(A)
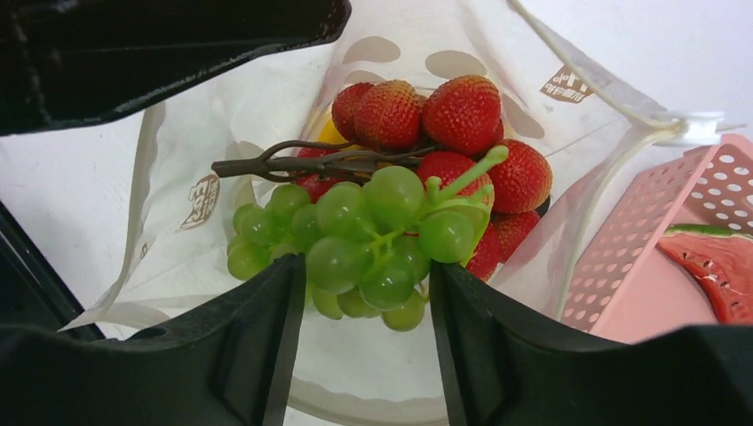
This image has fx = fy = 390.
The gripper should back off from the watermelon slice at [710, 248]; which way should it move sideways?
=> left
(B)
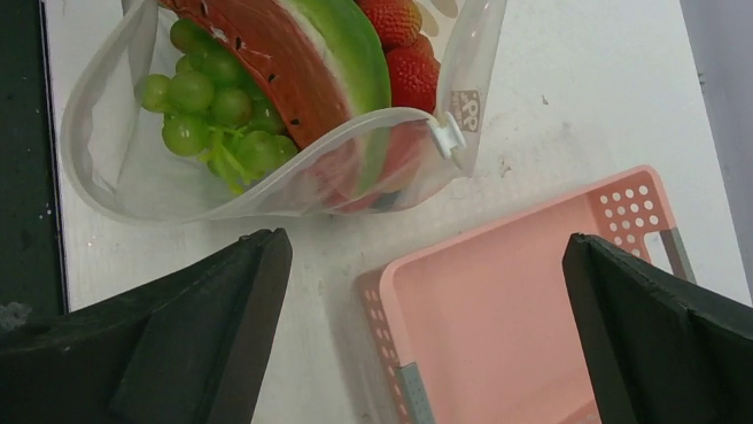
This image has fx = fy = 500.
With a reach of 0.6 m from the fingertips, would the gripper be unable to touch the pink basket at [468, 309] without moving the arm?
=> nope
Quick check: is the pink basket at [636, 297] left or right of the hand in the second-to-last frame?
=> right
